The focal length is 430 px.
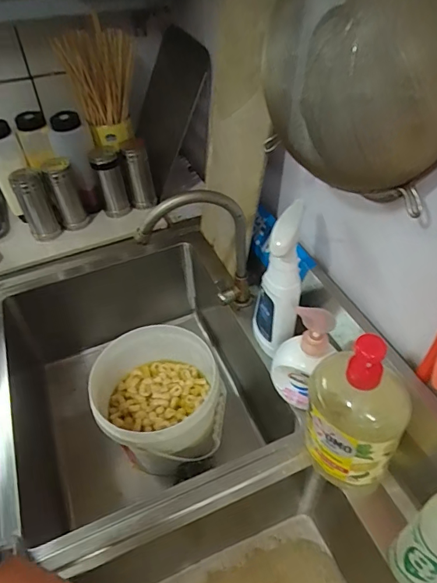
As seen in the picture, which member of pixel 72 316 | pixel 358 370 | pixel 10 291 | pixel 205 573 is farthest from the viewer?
pixel 72 316

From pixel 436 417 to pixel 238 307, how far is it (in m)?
0.446

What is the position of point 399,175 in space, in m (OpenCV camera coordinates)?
(0.195, -0.125, 0.460)

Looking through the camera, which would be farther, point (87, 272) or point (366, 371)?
point (87, 272)

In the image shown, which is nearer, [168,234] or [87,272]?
[87,272]

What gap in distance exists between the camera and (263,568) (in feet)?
2.409

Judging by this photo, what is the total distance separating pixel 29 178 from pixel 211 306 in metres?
0.680

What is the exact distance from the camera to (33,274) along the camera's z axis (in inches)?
46.20

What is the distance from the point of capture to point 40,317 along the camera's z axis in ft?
4.018

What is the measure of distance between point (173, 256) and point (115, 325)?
322 millimetres

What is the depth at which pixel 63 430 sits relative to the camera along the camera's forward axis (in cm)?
118.2

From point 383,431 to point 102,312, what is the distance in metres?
0.998

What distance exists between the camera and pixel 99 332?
1361mm

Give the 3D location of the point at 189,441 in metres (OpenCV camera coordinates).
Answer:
(-0.053, 0.275, 0.784)

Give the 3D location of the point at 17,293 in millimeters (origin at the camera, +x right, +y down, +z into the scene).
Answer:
(-524, 5, 1116)

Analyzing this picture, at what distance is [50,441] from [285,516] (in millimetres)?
722

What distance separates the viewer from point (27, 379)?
1162 mm

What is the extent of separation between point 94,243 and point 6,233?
1.211ft

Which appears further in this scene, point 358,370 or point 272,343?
point 272,343

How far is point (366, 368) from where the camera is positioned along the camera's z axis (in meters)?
0.441

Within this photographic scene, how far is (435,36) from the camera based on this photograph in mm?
396

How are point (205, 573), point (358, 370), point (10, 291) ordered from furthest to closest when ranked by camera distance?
point (10, 291) → point (205, 573) → point (358, 370)

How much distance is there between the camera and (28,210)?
4.400 feet
